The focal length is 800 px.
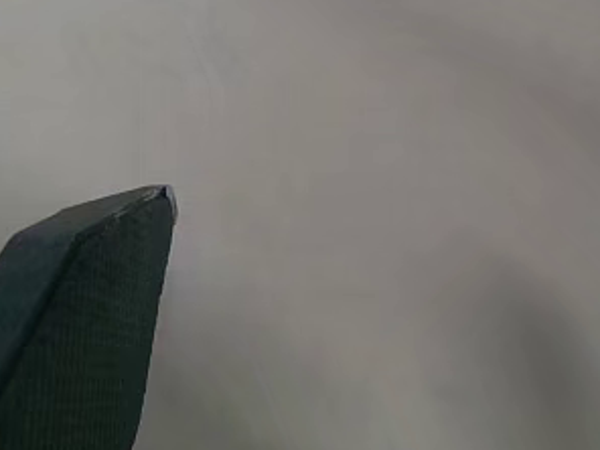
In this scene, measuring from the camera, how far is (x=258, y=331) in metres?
0.13

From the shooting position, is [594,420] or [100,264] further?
[594,420]

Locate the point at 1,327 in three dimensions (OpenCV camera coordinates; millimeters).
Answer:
(-24, 8, 67)

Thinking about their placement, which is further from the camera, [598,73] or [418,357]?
[598,73]

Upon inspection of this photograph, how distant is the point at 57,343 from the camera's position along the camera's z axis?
0.07m

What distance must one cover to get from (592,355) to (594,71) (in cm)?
7.3

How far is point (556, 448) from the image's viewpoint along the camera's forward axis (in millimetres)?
119

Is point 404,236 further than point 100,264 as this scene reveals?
Yes

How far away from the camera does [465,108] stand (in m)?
0.16

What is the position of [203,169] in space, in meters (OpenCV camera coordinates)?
(-0.017, -0.010, 0.144)

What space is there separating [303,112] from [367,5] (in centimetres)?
3.7

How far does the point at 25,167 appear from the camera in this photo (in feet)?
0.46

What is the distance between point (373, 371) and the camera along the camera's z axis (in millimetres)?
124

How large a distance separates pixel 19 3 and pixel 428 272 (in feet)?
0.32

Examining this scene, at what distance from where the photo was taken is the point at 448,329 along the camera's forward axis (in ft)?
0.43

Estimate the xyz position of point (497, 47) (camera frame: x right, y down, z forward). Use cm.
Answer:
(4.4, -3.9, 17.2)

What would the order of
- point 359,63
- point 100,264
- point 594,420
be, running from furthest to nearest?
point 359,63 > point 594,420 > point 100,264

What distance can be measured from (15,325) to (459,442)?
0.243 ft

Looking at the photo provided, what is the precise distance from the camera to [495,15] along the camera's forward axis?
0.18 m

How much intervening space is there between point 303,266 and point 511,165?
4.8cm

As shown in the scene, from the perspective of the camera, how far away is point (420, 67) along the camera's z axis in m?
0.17

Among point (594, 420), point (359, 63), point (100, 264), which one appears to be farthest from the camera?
point (359, 63)

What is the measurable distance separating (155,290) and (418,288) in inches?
2.08
